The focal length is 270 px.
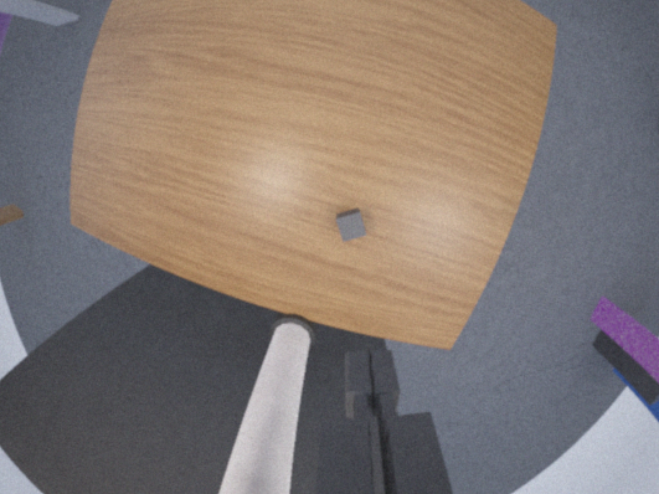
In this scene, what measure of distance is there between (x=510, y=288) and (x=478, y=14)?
1.409 metres

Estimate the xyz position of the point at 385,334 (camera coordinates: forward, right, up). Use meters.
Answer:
(0.516, 0.110, -0.176)

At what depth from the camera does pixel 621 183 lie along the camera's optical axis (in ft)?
3.293

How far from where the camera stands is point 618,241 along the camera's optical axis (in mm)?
1134

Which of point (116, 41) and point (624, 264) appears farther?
point (624, 264)

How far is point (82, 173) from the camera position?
443 millimetres

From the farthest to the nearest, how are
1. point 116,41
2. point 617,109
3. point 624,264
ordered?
1. point 624,264
2. point 617,109
3. point 116,41

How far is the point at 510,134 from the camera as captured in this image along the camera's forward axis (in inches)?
14.64

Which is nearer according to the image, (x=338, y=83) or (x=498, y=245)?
(x=338, y=83)

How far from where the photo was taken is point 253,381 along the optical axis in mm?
662

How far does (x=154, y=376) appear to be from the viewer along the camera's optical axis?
546 millimetres

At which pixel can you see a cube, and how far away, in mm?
[350, 225], 407 mm

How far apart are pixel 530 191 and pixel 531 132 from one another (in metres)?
0.993

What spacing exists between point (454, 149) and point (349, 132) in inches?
6.95

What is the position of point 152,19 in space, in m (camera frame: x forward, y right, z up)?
(0.326, -0.372, 0.451)

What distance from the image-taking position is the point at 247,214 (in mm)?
451

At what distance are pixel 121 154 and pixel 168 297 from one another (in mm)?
579

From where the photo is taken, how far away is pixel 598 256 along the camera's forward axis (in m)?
1.183
